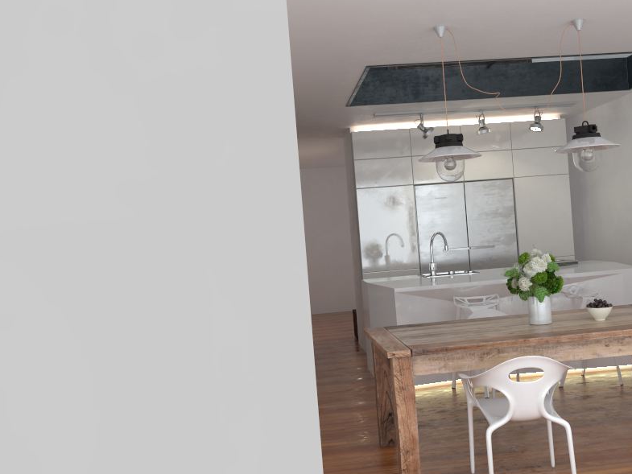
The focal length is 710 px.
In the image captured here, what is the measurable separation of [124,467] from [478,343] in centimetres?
233

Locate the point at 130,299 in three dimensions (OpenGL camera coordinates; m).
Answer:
(-0.44, -0.15, -1.71)

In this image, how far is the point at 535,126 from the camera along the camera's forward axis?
279 inches

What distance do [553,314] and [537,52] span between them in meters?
1.83

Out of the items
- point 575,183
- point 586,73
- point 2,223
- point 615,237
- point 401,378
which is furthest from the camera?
point 575,183

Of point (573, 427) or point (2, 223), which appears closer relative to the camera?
point (2, 223)

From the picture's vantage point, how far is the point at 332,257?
485 inches

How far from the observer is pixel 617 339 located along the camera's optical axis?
3734mm

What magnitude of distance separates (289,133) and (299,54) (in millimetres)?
2961

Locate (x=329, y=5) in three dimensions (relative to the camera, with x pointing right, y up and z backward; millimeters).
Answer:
(70, 1168, -3619)

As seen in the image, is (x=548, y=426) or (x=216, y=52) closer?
(x=216, y=52)

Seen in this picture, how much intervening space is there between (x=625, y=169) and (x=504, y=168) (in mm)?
1273

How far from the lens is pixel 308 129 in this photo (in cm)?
782

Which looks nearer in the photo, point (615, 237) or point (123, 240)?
point (123, 240)

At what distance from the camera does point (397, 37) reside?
169 inches

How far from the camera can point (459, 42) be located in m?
4.51

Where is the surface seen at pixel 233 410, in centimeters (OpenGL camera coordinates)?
(-20, -42, -173)

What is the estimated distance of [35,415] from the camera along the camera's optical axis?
170cm

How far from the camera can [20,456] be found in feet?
5.58

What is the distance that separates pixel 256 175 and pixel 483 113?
6224 mm

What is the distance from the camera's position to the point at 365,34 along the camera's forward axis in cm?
418

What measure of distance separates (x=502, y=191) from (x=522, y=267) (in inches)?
155

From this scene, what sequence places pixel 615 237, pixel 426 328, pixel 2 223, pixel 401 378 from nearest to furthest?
pixel 2 223
pixel 401 378
pixel 426 328
pixel 615 237
